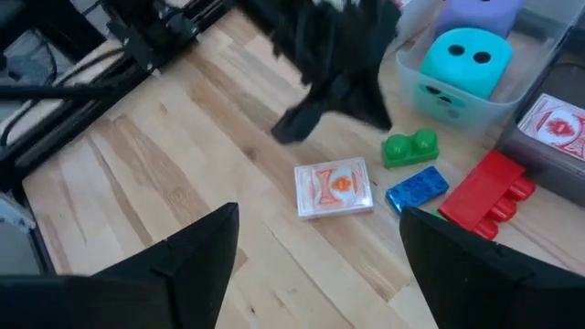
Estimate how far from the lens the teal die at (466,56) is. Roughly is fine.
Roughly 326 millimetres from the viewpoint.
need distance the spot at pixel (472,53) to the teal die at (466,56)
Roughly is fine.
It comes to 7 millimetres.
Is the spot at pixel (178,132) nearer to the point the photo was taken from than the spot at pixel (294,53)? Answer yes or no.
No
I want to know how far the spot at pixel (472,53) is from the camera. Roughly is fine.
Roughly 326 millimetres from the viewpoint.
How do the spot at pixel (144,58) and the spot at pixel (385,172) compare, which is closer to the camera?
The spot at pixel (385,172).
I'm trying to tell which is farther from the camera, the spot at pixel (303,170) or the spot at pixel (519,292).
The spot at pixel (303,170), by depth.
